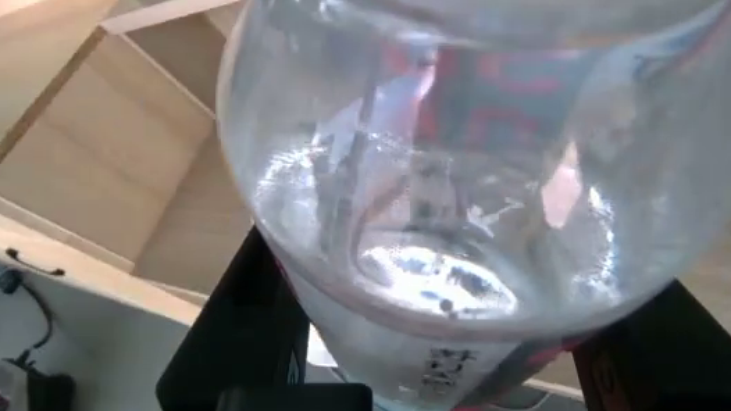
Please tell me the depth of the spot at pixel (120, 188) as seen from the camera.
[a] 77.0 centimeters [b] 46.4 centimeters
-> [a]
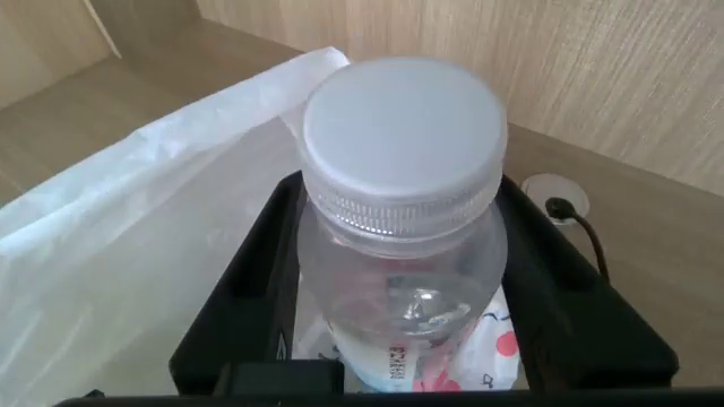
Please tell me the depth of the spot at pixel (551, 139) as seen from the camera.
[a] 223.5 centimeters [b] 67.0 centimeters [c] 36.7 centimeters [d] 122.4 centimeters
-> [c]
